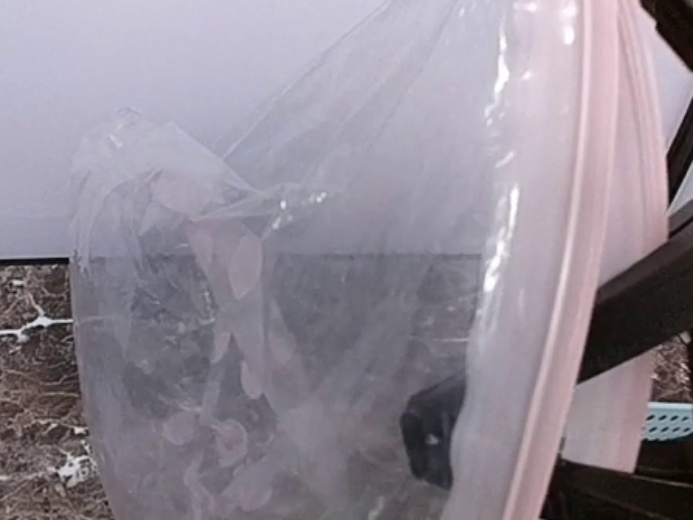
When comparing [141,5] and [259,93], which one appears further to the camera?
[259,93]

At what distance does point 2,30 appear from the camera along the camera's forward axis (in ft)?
1.240

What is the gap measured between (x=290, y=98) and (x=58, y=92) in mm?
225

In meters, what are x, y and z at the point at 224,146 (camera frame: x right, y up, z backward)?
(-0.122, 0.114, -0.514)

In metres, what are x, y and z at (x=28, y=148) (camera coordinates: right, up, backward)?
(-0.310, 0.113, -0.451)

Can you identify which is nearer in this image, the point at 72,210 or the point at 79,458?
the point at 79,458

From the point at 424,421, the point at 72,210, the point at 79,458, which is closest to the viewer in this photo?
the point at 424,421

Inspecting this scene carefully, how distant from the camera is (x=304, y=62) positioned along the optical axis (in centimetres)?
48.5

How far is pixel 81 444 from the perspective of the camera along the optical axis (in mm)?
349

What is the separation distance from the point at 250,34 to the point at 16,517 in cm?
44.1

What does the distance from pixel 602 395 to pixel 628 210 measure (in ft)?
0.115

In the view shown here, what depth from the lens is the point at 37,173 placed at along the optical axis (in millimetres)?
468

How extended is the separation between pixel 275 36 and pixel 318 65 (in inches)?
2.03

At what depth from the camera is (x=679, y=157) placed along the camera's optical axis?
67.2cm

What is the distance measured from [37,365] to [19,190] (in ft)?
0.632

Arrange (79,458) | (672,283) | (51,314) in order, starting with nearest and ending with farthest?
(672,283), (79,458), (51,314)

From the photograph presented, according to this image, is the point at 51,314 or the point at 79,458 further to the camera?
the point at 51,314

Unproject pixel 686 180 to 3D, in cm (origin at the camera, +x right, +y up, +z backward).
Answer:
(51.5, 12.4, -69.0)

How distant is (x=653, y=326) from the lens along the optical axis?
0.227 ft

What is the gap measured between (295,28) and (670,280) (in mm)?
462

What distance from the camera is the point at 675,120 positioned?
0.654 meters

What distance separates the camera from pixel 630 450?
87mm

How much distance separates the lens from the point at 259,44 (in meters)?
0.463
